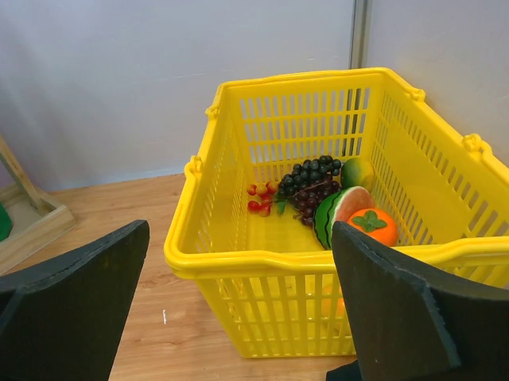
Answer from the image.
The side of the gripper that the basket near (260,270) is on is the right.
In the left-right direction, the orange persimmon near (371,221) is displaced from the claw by 198 millimetres right.
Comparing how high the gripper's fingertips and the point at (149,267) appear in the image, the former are higher.
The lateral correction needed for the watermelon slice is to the right.
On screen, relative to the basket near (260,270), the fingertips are higher.
